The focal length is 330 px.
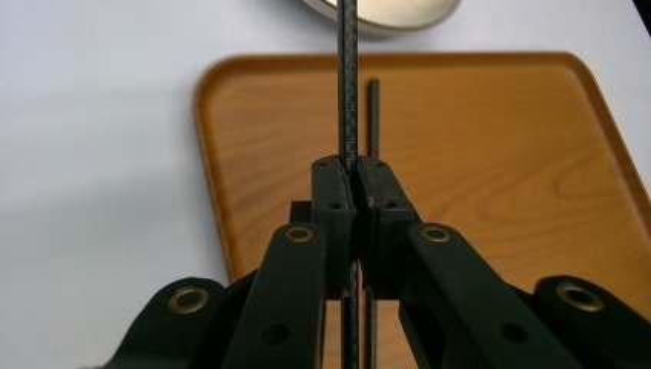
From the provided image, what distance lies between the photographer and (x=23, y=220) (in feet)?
0.447

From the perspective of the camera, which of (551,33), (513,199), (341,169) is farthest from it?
(551,33)

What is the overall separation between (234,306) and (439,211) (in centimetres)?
18.1

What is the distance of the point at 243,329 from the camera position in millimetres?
50

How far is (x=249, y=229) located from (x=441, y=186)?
132mm

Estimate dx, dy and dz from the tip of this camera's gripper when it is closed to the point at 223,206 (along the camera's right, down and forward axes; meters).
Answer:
(-0.062, 0.009, 0.059)

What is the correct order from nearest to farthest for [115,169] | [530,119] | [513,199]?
[115,169]
[513,199]
[530,119]

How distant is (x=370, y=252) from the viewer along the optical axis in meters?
0.081

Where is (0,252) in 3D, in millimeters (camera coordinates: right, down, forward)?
(-127, 27, 130)

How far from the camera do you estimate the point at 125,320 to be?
5.68 inches

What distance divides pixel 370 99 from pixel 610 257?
0.250m

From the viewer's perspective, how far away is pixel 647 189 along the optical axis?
341 millimetres

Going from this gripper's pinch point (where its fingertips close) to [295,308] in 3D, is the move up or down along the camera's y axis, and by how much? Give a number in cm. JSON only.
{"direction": "down", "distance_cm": 1.8}

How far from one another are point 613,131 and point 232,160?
1.186 feet

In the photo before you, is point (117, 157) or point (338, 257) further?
point (117, 157)

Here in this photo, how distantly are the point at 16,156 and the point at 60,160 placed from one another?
15 millimetres

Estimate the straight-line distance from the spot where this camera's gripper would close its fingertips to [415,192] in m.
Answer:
0.116

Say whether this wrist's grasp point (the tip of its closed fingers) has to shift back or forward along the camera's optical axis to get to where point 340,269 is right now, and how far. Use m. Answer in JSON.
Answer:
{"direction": "back", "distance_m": 0.032}

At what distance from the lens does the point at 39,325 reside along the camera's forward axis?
130 millimetres

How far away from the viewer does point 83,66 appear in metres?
0.164

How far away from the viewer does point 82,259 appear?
14.3cm

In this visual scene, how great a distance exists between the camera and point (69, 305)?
0.448 feet

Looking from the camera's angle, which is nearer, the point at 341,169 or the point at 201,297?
the point at 201,297

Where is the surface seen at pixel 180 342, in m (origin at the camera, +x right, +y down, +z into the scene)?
(-0.022, 0.024, 0.050)

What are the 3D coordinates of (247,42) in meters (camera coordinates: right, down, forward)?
(-0.048, -0.087, 0.204)

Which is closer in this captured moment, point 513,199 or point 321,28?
point 321,28

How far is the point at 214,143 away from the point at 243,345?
0.476 ft
